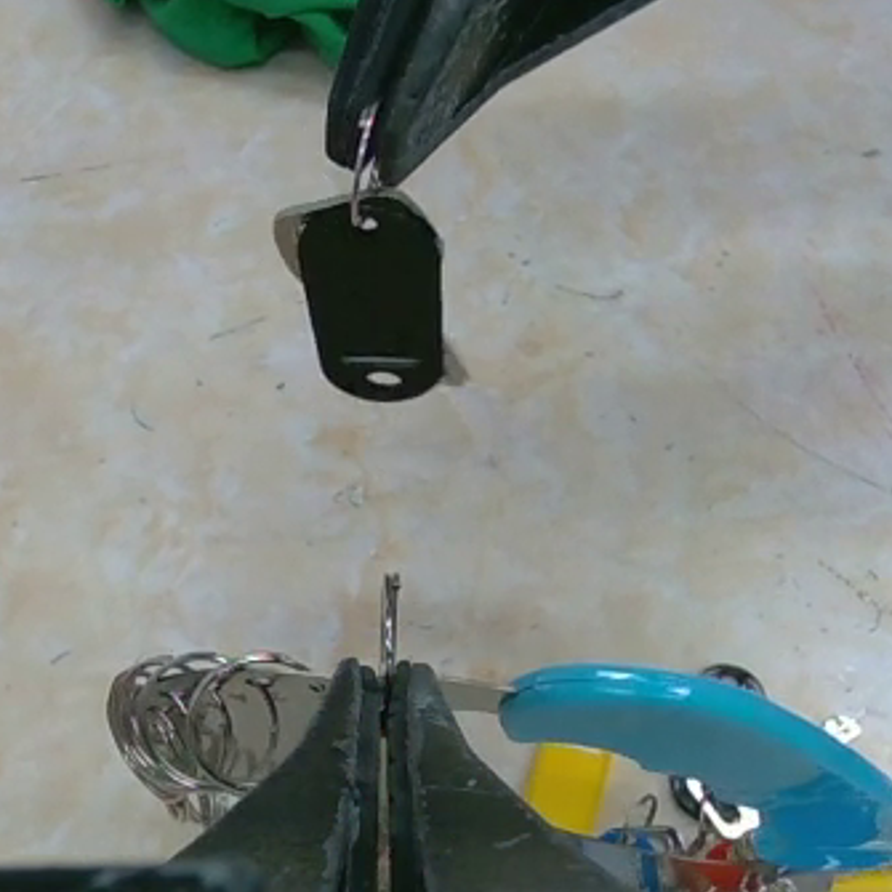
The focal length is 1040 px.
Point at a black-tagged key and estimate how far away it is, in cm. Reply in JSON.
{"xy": [376, 304], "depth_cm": 15.6}
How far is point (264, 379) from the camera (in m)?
0.412
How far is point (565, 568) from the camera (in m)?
0.344
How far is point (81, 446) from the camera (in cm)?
41.3
